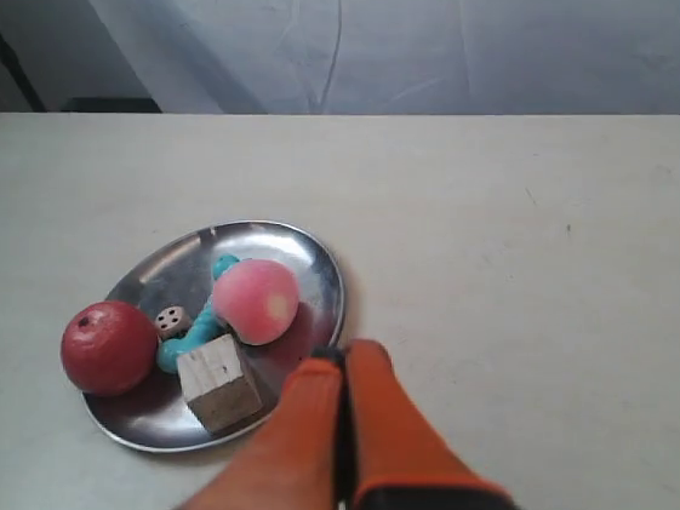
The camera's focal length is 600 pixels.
Compute the depth of point <235, 490> in camera coordinates. Give it in centimeters. Reply in plain English.
=> Measured from the camera, point <235, 490> is 7.1 cm away.
Point <570, 155> from point <235, 23>, distance (centimeters)? Reply in plain English.
=> Measured point to point, point <570, 155> and point <235, 23> are 53.8 cm apart.
What's the depth to point <60, 402> (centimeters)? Reply in plain English.
=> From the lens, point <60, 402> is about 56.7 cm away.
Less than 170 cm between the lens and point <84, 11>?
=> Yes
what is distance of point <542, 109> to the camera
Give it in centimeters. Reply in plain English.
=> In camera coordinates, point <542, 109> has a depth of 80.9 cm.
Which has more distance from the camera: point <34, 12> or point <235, 23>? Reply in plain English.
=> Comparing how far point <235, 23> and point <34, 12> are from the camera, the farther is point <34, 12>.
Would point <570, 155> be more than 100 cm from the camera in this shot?
=> No
